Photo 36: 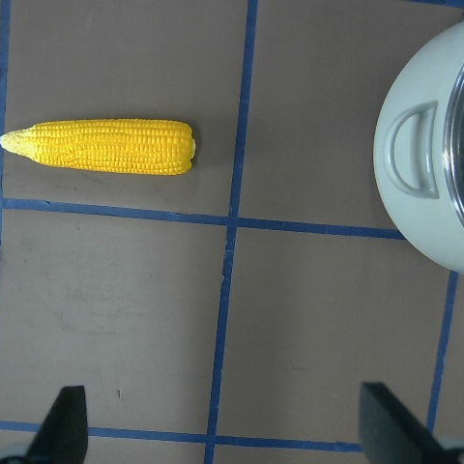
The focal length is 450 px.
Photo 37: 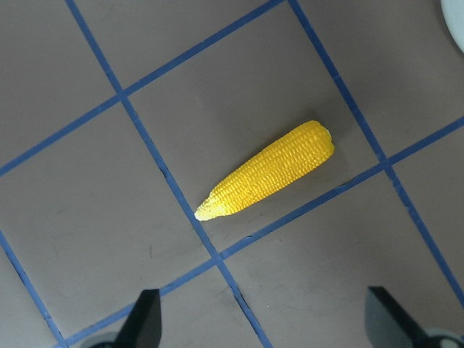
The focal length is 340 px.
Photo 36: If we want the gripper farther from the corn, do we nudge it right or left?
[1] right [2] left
[1]
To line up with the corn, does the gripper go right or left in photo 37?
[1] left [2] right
[2]
